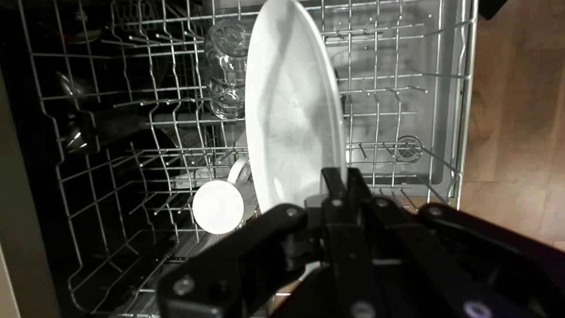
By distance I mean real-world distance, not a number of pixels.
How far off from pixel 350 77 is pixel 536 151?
90.6cm

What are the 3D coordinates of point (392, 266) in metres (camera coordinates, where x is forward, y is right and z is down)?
(0.095, 0.032, 0.031)

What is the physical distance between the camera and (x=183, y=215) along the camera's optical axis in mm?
625

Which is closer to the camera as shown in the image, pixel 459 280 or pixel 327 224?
pixel 459 280

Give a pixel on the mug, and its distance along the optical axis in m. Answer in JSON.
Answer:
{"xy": [218, 208], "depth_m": 0.489}

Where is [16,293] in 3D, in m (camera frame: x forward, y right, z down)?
(0.299, -0.247, 0.123)

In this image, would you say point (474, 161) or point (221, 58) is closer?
point (221, 58)

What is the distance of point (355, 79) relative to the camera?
0.524 metres

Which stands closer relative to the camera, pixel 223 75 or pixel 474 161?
pixel 223 75

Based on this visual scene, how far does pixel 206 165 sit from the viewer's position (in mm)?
596

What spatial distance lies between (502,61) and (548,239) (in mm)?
652

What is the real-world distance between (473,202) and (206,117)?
1030 millimetres

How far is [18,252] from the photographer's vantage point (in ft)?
0.986

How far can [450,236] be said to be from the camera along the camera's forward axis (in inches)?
4.47

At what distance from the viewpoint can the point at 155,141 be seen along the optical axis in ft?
1.840

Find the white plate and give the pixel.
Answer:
(293, 106)

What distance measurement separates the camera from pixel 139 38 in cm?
53.4

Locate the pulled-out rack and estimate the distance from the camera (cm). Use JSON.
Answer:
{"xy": [468, 77], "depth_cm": 36.2}

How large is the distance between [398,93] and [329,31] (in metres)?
0.149

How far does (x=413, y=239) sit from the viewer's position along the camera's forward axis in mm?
97
